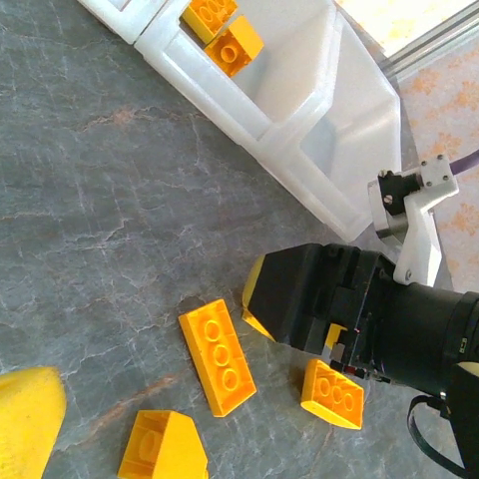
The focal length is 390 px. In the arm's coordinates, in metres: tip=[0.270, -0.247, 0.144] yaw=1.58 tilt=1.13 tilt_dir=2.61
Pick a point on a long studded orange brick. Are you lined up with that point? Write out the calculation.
Long studded orange brick: at (207, 326)
Where the gripper would land if it went straight down: (44, 403)
Offset right in the picture ~ 0.081 m
Offset up in the picture ~ 0.045 m
Picture right, in the arm's axes = (cos(yaw), sin(yaw)) = (cos(1.58), sin(1.58)) = (-0.009, 1.000)
Picture up, in the arm's axes = (-sin(yaw), cos(yaw)) = (-1.000, -0.009)
Move = offset right * picture right + offset up * picture up = 0.081 * (-0.009, 1.000) + 0.045 * (-1.000, -0.009) = (-0.046, 0.081) m
New position = tip + move = (0.270, -0.247) + (-0.046, 0.081) = (0.224, -0.166) m
Distance to move = sqrt((-0.046)**2 + 0.081**2) = 0.093 m
Lined up (within 0.02 m)? 0.093 >= 0.02, so no
